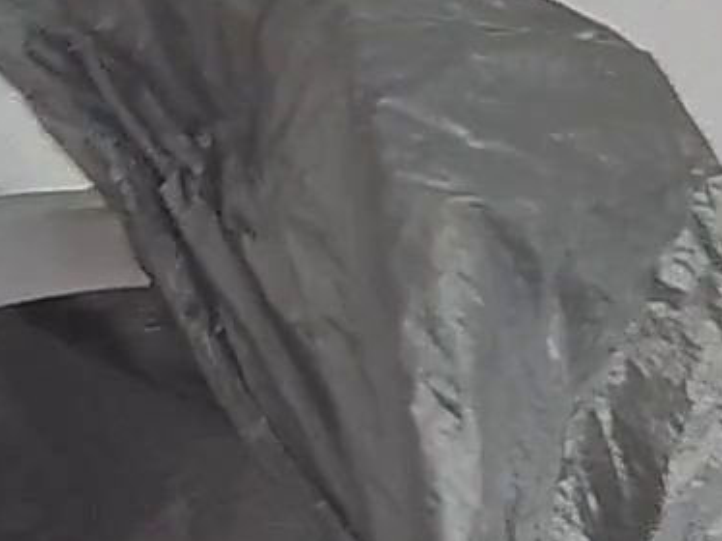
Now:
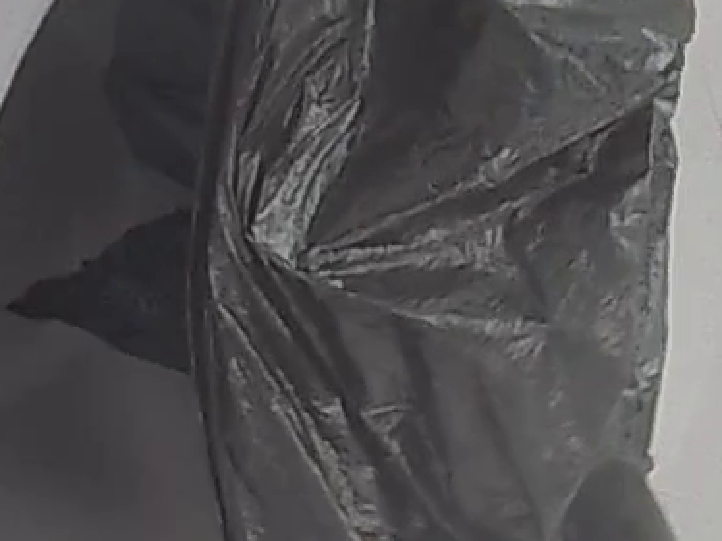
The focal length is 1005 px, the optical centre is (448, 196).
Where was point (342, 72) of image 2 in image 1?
moved
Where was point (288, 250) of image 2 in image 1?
moved
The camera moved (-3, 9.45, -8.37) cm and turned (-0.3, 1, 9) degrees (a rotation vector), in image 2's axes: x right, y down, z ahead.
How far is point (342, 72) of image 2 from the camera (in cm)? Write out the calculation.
Match in image 1: it moved, so can't triangulate
Estimated depth ≈ 14.4 cm
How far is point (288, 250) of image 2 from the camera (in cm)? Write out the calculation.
Match in image 1: it moved, so can't triangulate
Estimated depth ≈ 14.0 cm
